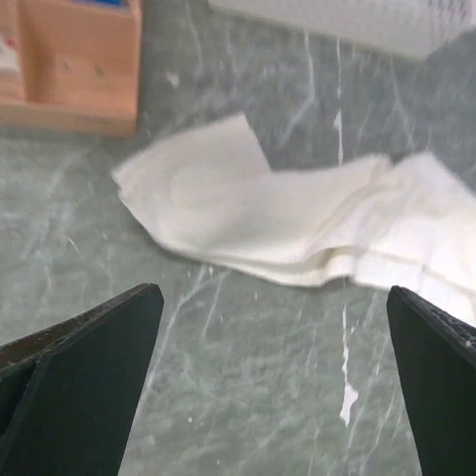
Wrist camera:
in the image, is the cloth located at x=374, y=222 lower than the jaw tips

No.

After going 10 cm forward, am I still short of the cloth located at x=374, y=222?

Yes

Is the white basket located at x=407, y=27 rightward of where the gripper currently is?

Yes

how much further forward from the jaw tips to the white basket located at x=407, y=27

Looks like 0.390 m.

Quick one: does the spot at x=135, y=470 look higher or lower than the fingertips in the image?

The spot at x=135, y=470 is lower in the image.

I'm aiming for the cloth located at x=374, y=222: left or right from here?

That's right.

